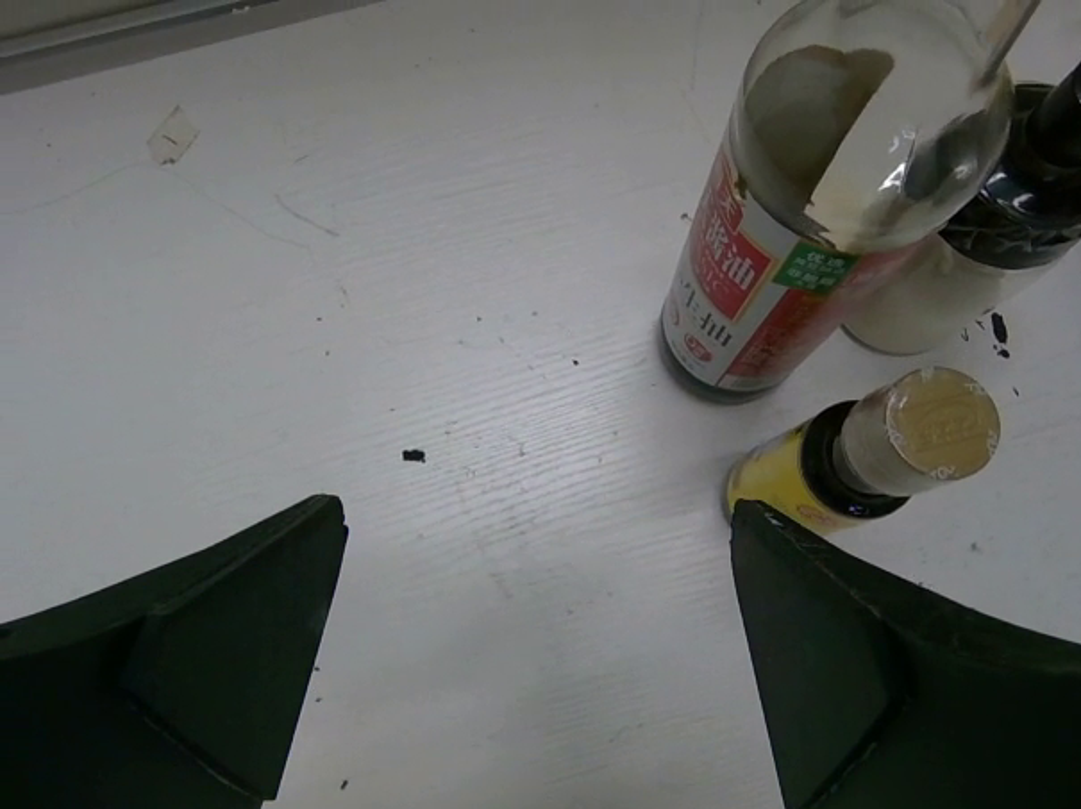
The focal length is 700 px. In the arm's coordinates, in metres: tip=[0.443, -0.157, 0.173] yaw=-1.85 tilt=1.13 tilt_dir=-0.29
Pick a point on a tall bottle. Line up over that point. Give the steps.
Tall bottle: pixel (867, 129)
Where the gripper would land: (542, 565)
Gap right in the image ≈ 0.075 m
Gap up in the image ≈ 0.086 m
Image right, in the arm's axes = (cos(yaw), sin(yaw)) = (cos(-1.85), sin(-1.85)) = (-0.276, -0.961)
Image up, in the arm's axes = (-sin(yaw), cos(yaw)) = (0.961, -0.276)
Move = gap right * image right + gap up * image up = 0.075 * (-0.276, -0.961) + 0.086 * (0.961, -0.276) = (0.062, -0.096) m
New position = tip + move = (0.443, -0.157) + (0.062, -0.096) = (0.505, -0.253) m
Length of the move = sqrt(0.062^2 + (-0.096)^2) = 0.114 m
Lined up already (within 0.02 m)? 0.114 >= 0.02, so no
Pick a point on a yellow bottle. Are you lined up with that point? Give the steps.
Yellow bottle: pixel (847, 468)
Where the gripper would land: (542, 565)
Gap right in the image ≈ 0.085 m
Gap up in the image ≈ 0.018 m
Image right, in the arm's axes = (cos(yaw), sin(yaw)) = (cos(-1.85), sin(-1.85)) = (-0.276, -0.961)
Image up, in the arm's axes = (-sin(yaw), cos(yaw)) = (0.961, -0.276)
Move = gap right * image right + gap up * image up = 0.085 * (-0.276, -0.961) + 0.018 * (0.961, -0.276) = (-0.006, -0.087) m
New position = tip + move = (0.443, -0.157) + (-0.006, -0.087) = (0.437, -0.244) m
Length of the move = sqrt((-0.006)^2 + (-0.087)^2) = 0.087 m
Lined up (within 0.02 m)? 0.087 >= 0.02, so no
